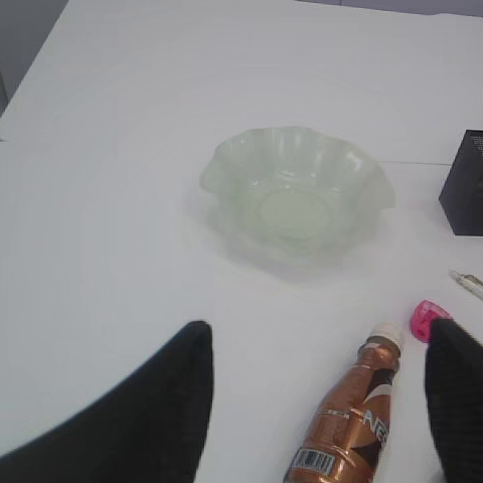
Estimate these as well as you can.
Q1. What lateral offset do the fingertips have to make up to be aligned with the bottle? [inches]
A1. About 1.0 inches to the right.

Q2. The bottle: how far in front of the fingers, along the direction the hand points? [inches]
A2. Still 7.3 inches.

